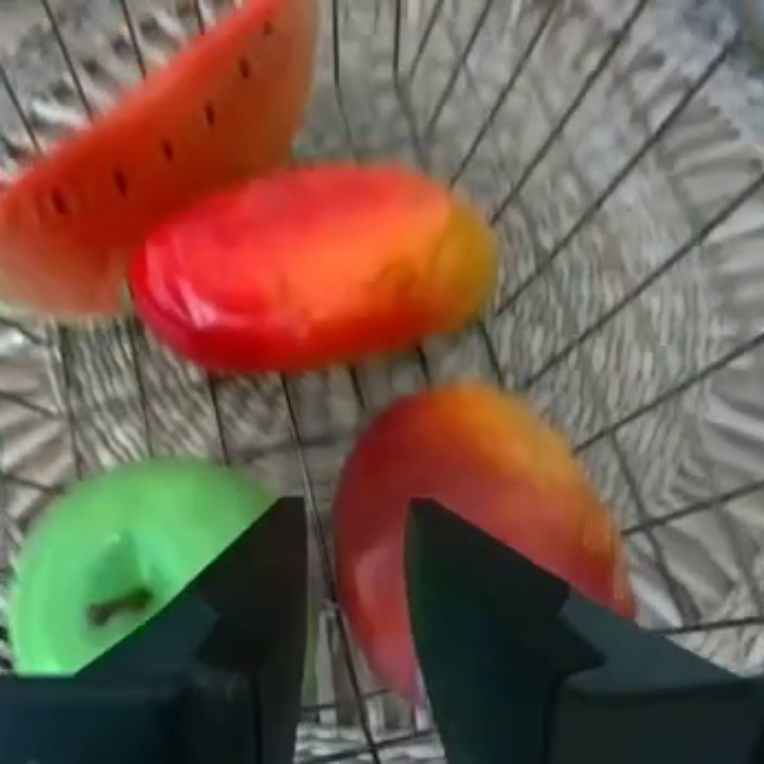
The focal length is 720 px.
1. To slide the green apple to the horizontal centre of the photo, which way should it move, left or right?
Right.
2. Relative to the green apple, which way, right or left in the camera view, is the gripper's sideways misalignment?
Right.
